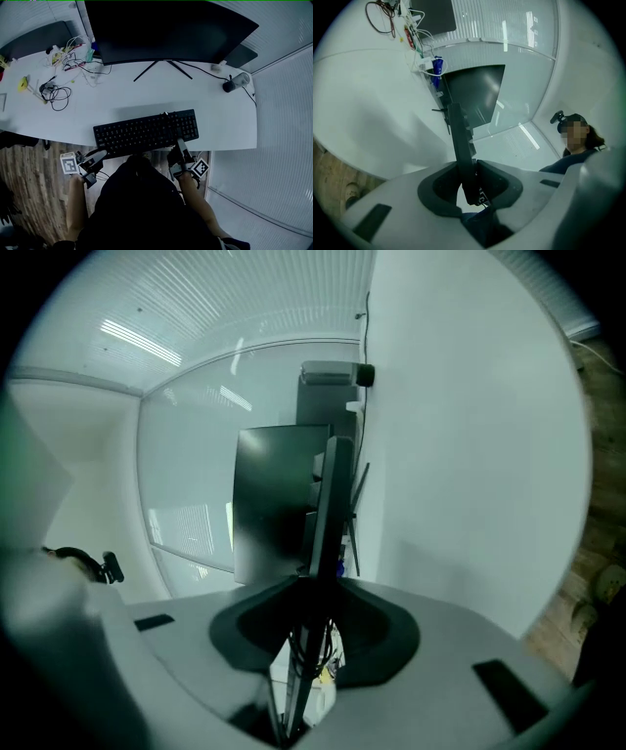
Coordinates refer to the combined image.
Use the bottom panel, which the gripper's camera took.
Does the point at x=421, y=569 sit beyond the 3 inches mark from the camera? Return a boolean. True
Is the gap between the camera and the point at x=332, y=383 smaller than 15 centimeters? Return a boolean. False
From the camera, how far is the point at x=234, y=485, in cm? 50.9 centimeters.
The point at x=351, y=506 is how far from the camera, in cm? About 50.5 centimeters.
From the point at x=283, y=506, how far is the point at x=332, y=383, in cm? Roughly 40.7 centimeters in a straight line.
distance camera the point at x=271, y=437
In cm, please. I'd say 48.4 centimeters.
